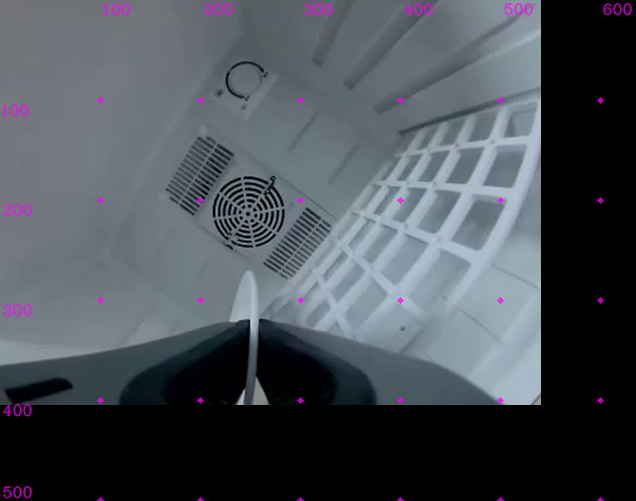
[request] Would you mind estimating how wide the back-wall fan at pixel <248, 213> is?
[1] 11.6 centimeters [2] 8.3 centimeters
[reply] 2
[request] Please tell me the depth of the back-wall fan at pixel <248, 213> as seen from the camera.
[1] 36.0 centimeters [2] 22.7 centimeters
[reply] 2
